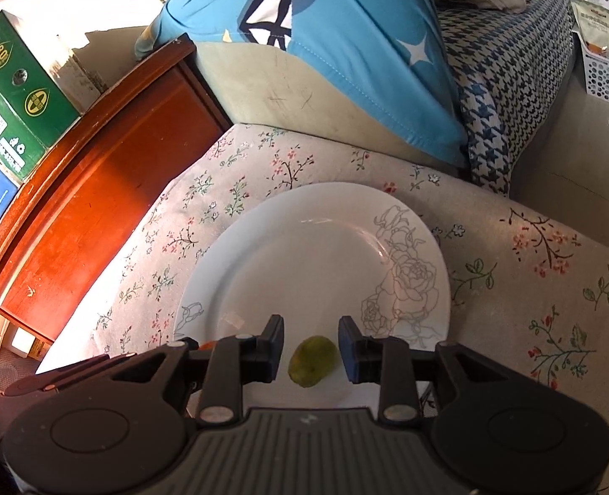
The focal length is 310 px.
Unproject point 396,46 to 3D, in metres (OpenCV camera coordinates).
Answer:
(0.058, -0.127, 0.161)

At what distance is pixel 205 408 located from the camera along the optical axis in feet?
0.191

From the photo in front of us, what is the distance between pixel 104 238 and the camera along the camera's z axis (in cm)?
36.9

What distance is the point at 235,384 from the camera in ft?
0.222

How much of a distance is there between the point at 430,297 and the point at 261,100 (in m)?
0.278

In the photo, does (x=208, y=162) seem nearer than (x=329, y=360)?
No

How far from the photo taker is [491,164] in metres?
0.257

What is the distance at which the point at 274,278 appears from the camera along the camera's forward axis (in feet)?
0.751

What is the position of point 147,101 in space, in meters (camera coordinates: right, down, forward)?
(-0.201, -0.187, 0.333)

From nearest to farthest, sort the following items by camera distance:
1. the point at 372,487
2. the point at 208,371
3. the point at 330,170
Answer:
the point at 372,487, the point at 208,371, the point at 330,170

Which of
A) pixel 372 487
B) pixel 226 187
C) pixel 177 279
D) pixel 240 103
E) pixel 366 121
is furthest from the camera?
pixel 240 103

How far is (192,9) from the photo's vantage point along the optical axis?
24.9 cm

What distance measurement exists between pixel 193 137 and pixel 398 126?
301mm

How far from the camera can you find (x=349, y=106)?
0.229 m

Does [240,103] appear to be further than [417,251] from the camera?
Yes

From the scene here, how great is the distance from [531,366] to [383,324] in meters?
0.090

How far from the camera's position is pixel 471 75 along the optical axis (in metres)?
0.226

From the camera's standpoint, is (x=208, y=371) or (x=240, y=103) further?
(x=240, y=103)

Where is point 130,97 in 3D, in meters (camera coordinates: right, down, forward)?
(-0.212, -0.182, 0.306)

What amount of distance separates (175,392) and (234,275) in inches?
7.12

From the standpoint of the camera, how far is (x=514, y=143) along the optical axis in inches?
13.68

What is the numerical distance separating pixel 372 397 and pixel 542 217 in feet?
0.506
